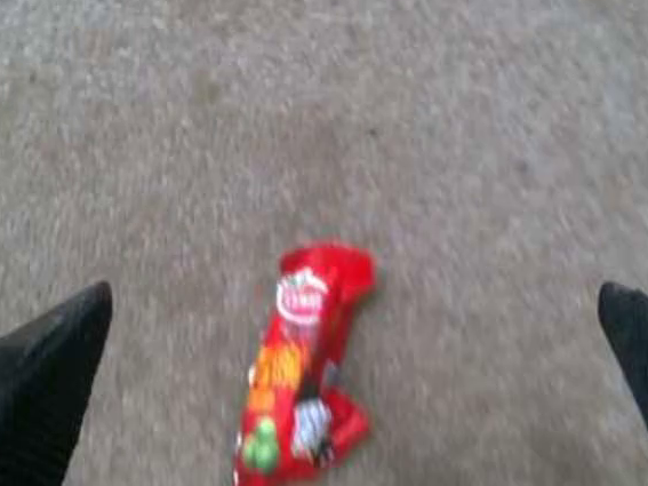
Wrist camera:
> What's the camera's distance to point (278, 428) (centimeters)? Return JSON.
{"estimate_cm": 19.2}
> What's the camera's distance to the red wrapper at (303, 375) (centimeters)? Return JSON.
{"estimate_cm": 19.5}
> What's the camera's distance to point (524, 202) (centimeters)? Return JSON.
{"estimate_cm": 22.3}
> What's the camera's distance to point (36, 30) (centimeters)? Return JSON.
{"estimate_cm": 24.5}
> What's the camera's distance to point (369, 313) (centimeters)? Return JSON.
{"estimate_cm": 21.6}
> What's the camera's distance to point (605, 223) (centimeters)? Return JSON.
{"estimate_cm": 22.1}
